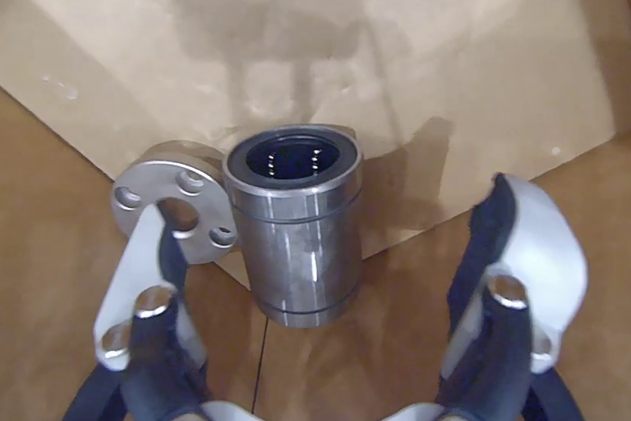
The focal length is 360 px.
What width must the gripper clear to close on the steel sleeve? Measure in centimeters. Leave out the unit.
4.3
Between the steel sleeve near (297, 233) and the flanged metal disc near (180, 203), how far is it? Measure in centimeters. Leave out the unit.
6.4
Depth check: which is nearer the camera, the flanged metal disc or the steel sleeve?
steel sleeve
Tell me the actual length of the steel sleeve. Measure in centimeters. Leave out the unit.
7.9
